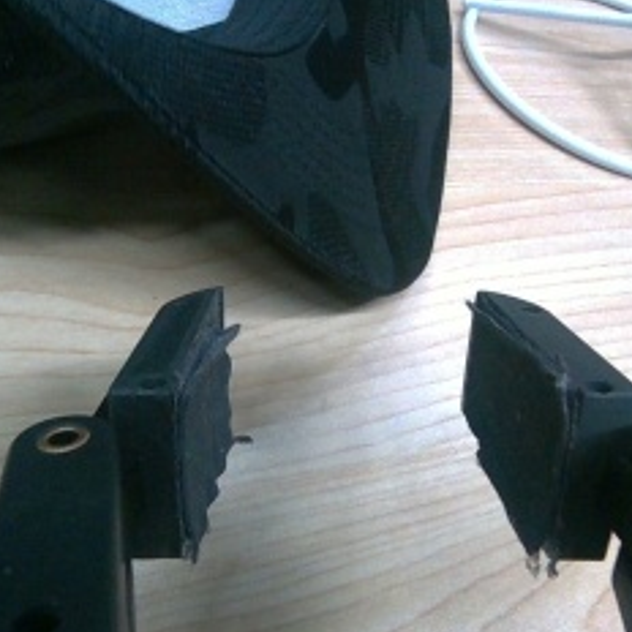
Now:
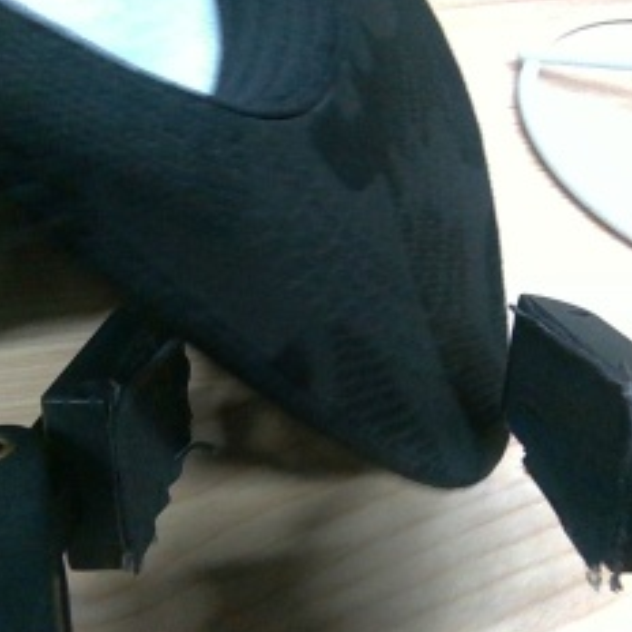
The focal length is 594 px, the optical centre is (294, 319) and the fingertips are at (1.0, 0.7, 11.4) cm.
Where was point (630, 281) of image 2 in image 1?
[538, 162]
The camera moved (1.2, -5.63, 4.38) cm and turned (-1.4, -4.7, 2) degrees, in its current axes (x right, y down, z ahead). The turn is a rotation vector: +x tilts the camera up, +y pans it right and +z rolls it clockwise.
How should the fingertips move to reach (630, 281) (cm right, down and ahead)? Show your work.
Match in image 1: (538, 162)
Lens distortion: small
Corrected for the turn = (538, 162) rotated by (1.4, 4.7, -2) degrees = (593, 130)
Parallax in y = 130 - 281 = -151 px
Pixels from centre = 130 - 319 = -189 px
Depth = (focal length × move down - pixels from centre × move ahead) / parallax = (594 × (-5.63) - (-189) × 4.38) / (-151) = (-3344.22 - (-827.82)) / (-151) = -2516.4 / (-151) = 16.7 cm
Right of the camera = (x - centre x) × depth / focal length = (630 - 294) × 16.7 / 594 = 9.4 cm
Down from the camera = (y - centre y) × depth / focal length = (281 - 319) × 16.7 / 594 = -1.1 cm
From the fingertips = (right, down, depth) - fingertips = (9.4, -1.1, 16.7) - (1.0, 0.7, 11.4) = (8.4, -1.8, 5.3) cm
Between the fingers? no
